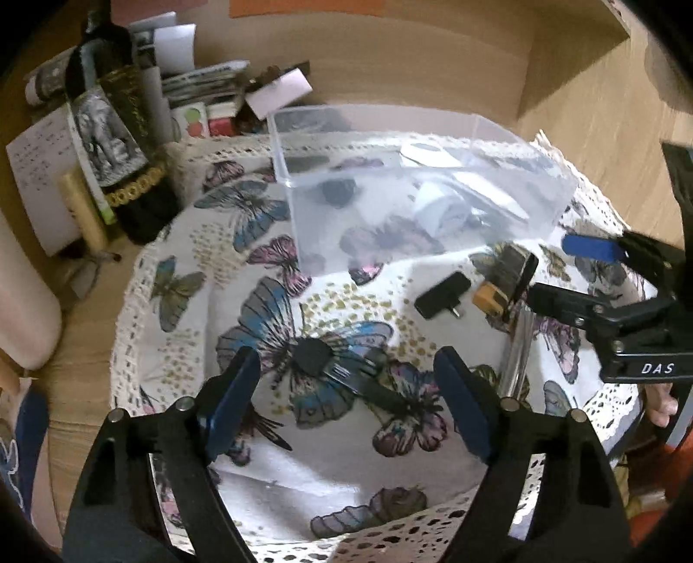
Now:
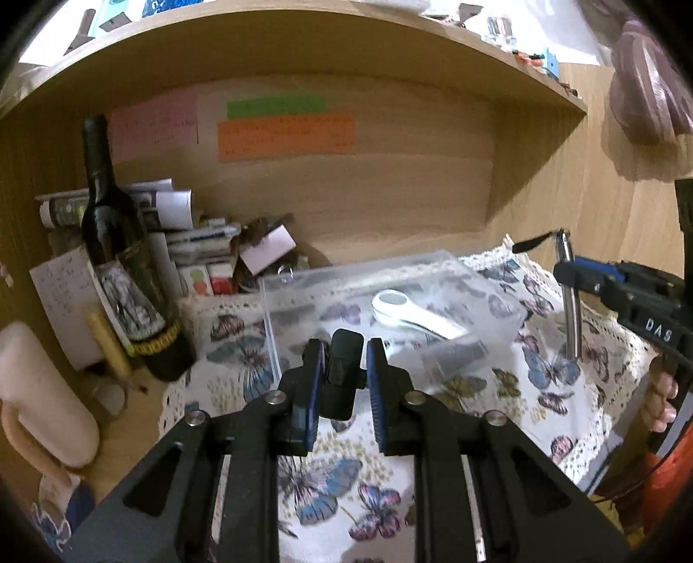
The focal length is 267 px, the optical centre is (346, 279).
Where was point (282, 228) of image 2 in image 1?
[297, 71]
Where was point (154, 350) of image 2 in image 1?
[130, 196]
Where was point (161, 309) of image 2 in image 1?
[143, 144]
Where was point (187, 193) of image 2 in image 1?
[191, 26]
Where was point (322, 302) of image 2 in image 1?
[338, 155]
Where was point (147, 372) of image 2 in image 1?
[124, 239]
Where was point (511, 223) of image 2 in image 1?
[545, 121]
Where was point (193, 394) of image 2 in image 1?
[171, 247]
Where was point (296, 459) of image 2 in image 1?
[296, 322]
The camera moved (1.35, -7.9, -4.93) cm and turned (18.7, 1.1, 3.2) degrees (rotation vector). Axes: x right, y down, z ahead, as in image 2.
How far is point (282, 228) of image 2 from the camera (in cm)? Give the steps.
In image 1: (297, 71)
Lens distortion: too large to triangulate
Estimated depth ≈ 34.2 cm
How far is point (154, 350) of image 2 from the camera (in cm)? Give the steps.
In image 1: (130, 196)
Lens distortion: too large to triangulate
Estimated depth ≈ 21.9 cm
